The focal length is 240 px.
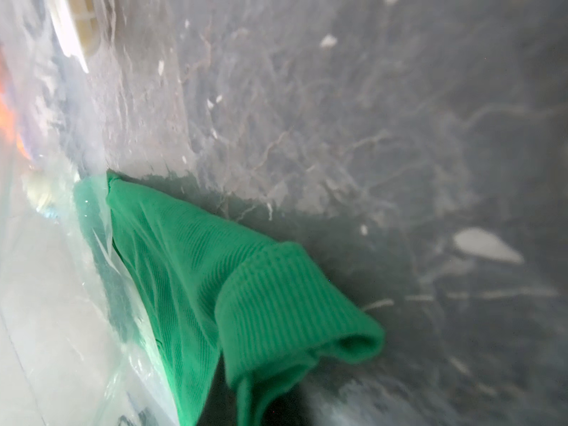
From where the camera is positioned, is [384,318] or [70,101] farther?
[70,101]

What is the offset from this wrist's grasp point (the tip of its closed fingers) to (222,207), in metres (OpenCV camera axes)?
(-0.014, -0.053, 0.004)

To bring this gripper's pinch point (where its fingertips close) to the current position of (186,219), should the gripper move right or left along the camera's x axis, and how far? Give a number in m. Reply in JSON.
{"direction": "left", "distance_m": 0.030}

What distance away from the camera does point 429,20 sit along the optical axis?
0.046m

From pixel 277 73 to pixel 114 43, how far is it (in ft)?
0.400

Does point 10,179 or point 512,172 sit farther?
point 10,179

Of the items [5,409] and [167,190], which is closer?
[167,190]

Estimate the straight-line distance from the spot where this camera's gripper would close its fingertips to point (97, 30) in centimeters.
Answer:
19.1

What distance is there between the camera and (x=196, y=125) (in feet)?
0.311

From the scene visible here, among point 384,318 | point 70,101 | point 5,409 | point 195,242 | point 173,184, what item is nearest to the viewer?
point 384,318

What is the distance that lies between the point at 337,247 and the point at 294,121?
0.113 ft

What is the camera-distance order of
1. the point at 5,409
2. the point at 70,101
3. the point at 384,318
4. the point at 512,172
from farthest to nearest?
the point at 5,409, the point at 70,101, the point at 384,318, the point at 512,172

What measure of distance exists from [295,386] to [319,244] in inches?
1.51

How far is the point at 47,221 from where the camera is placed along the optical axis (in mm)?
519

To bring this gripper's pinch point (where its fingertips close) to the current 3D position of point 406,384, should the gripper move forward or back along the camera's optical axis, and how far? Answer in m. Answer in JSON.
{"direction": "back", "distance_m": 0.028}

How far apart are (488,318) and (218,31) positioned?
0.098 metres

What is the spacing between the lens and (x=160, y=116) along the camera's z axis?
0.111 meters

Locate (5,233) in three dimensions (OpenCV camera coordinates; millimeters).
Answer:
(-634, 43, 463)

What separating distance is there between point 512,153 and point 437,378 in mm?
48

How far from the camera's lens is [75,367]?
545mm

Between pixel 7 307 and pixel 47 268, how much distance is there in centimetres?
10.0

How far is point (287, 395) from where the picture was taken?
6.6 cm

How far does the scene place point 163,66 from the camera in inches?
3.89

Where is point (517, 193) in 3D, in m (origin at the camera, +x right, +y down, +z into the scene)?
(0.038, -0.003, 0.045)

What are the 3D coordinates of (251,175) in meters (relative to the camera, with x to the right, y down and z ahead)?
(-0.012, -0.012, 0.082)

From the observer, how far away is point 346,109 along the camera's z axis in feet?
0.188

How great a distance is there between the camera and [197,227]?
9.4cm
